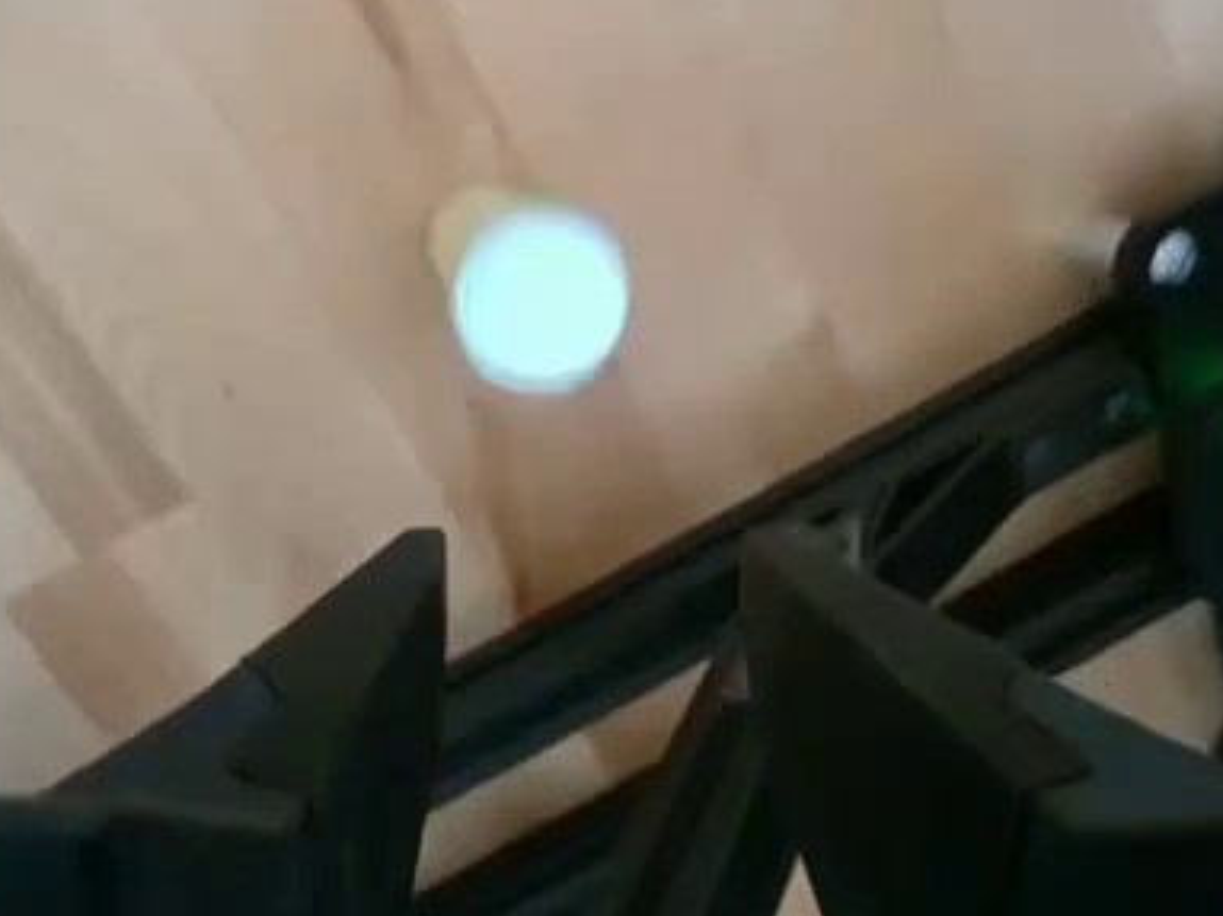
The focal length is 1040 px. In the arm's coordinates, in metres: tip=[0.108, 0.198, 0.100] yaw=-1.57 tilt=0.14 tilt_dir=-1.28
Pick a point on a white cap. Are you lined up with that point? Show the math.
White cap: pixel (541, 279)
Where the gripper would land: (499, 317)
Offset right in the image ≈ 0.000 m
Offset up in the image ≈ 0.020 m
Image right, in the arm's axes = (cos(yaw), sin(yaw)) = (cos(-1.57), sin(-1.57)) = (0.001, -1.000)
Image up, in the arm's axes = (-sin(yaw), cos(yaw)) = (1.000, 0.001)
Move = offset right × image right + offset up × image up = 0.000 × (0.001, -1.000) + 0.020 × (1.000, 0.001) = (0.020, 0.000) m
New position = tip + move = (0.108, 0.198) + (0.020, 0.000) = (0.128, 0.198) m
Distance to move = √(0.020² + 0.000²) = 0.02000 m
Lined up (within 0.02 m)? 0.02000 ≥ 0.02, so no
